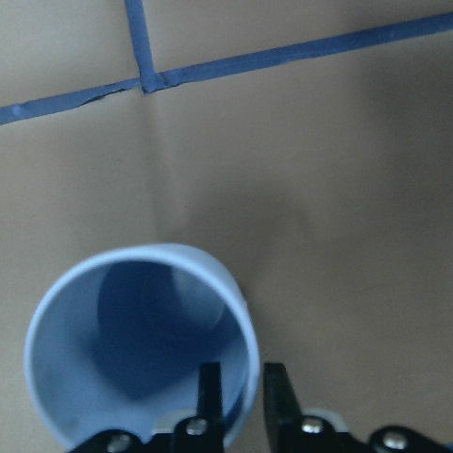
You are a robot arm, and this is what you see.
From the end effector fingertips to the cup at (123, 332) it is 67 mm.
